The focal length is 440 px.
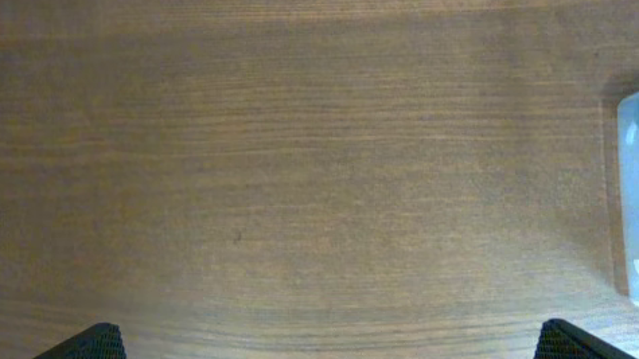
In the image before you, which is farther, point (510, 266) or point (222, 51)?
point (222, 51)

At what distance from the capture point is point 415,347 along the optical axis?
343 millimetres

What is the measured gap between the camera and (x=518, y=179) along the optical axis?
0.34 meters

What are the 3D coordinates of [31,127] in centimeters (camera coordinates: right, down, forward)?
(-24.1, -4.4, 37.2)

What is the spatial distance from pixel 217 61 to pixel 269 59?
4.3 cm

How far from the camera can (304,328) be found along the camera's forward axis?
350 mm

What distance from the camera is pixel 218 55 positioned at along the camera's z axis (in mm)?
360

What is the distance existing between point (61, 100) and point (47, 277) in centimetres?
14.9

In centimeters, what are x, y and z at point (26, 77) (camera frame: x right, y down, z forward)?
(-24.6, -8.6, 37.4)

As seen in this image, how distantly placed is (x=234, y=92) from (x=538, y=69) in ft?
0.79

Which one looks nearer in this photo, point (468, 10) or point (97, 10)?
point (468, 10)

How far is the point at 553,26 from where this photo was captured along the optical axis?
1.107 ft

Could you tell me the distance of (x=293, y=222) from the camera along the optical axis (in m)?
0.35

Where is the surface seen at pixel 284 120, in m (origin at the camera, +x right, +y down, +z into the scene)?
(-0.028, -0.047, 0.354)

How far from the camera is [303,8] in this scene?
0.35 meters

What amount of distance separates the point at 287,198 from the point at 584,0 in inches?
11.06

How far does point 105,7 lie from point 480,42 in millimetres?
307

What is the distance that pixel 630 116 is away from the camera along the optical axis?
0.33m

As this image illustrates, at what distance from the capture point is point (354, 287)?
34.7cm

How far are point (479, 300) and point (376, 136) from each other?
15.4 cm

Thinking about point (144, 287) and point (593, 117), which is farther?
point (144, 287)
